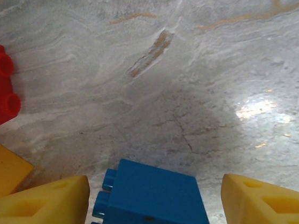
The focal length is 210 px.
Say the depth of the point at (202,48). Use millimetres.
86 millimetres.
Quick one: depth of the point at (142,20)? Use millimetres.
83 millimetres.
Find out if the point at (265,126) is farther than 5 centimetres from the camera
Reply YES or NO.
YES.
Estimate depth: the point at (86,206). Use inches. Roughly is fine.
4 inches.
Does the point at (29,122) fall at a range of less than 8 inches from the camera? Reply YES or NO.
YES.
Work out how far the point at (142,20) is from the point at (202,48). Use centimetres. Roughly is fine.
3 centimetres.
